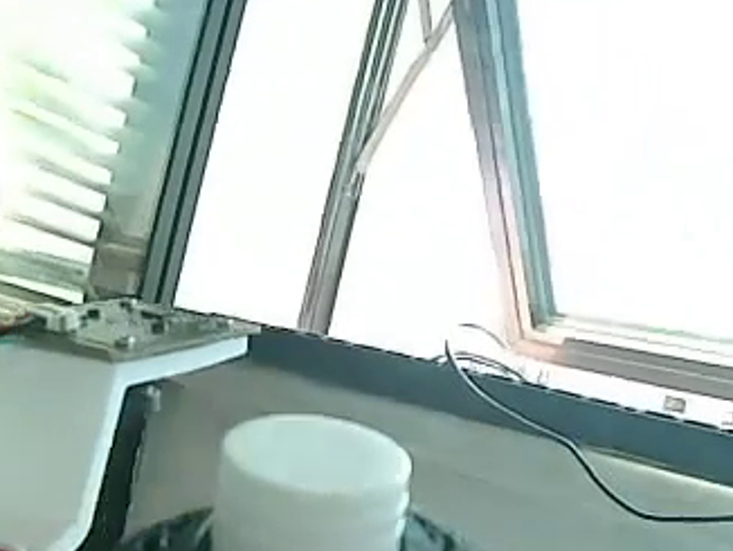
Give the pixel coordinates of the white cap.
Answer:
[313,475]

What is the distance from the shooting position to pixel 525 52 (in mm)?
971

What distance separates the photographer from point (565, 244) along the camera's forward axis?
3.392 feet

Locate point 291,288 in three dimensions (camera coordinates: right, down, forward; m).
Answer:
(-0.065, 0.012, 0.866)

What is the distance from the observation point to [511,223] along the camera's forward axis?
1022 millimetres

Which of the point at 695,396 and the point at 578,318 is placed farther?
the point at 578,318

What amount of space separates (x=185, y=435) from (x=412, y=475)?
0.702ft

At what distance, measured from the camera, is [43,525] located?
167 millimetres

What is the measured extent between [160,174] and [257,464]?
2.223ft

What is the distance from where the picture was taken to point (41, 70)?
0.714 meters

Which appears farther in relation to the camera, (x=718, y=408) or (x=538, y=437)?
(x=718, y=408)

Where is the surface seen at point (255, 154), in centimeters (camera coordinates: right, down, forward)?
(-8.9, -9.7, 81.6)

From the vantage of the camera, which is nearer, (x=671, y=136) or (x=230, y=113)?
(x=230, y=113)

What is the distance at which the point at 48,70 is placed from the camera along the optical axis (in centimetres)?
71.7

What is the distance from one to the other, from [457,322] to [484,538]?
0.504 meters

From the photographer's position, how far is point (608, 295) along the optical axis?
102.6 cm

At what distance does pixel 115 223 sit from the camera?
770 mm

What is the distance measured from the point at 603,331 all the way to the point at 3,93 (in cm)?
61.7
